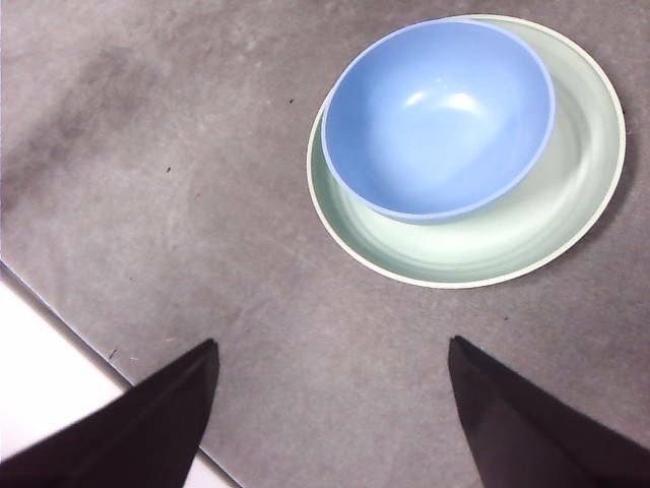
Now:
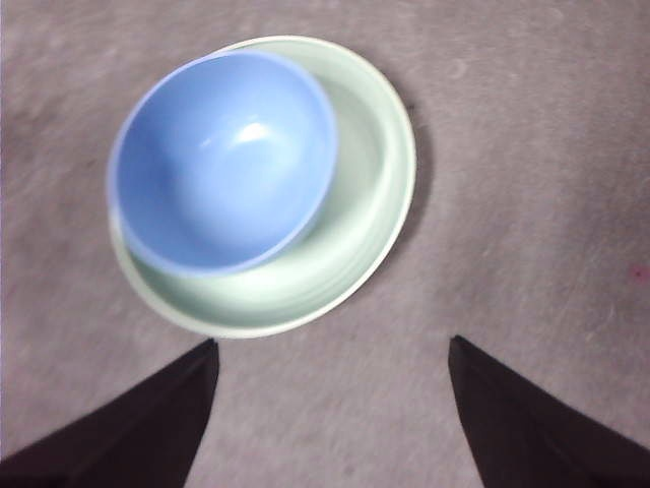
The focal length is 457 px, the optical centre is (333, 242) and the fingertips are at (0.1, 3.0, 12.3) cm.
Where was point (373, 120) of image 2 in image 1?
[580, 115]
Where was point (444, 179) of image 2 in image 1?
[644, 191]
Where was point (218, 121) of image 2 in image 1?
[425, 84]
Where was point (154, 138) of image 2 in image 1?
[363, 87]
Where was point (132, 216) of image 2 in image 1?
[333, 146]
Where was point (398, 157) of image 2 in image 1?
[601, 157]
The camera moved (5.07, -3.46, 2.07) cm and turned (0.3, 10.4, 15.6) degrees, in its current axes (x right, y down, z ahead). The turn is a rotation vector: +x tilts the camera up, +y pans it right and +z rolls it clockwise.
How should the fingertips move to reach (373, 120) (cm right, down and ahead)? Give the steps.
Match in image 1: (580, 115)
Lens distortion: small
Without the rotation = (580, 115) rotated by (-0.3, -10.4, -15.6) degrees = (443, 79)
Shift in x = 443 - 373 = 70 px
Pixels from centre = 443 - 333 = 110 px
Depth = (focal length * move right - pixels from centre * move ahead) / shift = (457 * 5.07 - 110 * 2.07) / 70 = (2316.99 - 227.7) / 70 = 2089.29 / 70 = 29.8 cm
Right of the camera = (x - centre x) * depth / focal length = (373 - 333) * 29.8 / 457 = 2.6 cm
Down from the camera = (y - centre y) * depth / focal length = (120 - 242) * 29.8 / 457 = -8.0 cm
Offset = (right, down, depth) - fingertips = (2.6, -8.0, 29.8) - (0.1, 3.0, 12.3) = (2.5, -11.0, 17.5) cm
Between the fingers? no
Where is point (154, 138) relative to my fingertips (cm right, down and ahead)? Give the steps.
Match in image 1: (363, 87)
Lens distortion: small
Without the rotation = (363, 87) rotated by (-0.3, -10.4, -15.6) degrees = (238, 97)
Shift in x = 238 - 154 = 84 px
Pixels from centre = 238 - 333 = -95 px
Depth = (focal length * move right - pixels from centre * move ahead) / shift = (457 * 5.07 - (-95) * 2.07) / 84 = (2316.99 - (-196.65)) / 84 = 2513.64 / 84 = 29.9 cm
Right of the camera ≈ -11.6 cm
Down from the camera ≈ -6.8 cm
Offset = (right, down, depth) - fingertips = (-11.6, -6.8, 29.9) - (0.1, 3.0, 12.3) = (-11.7, -9.8, 17.6) cm
Between the fingers? no
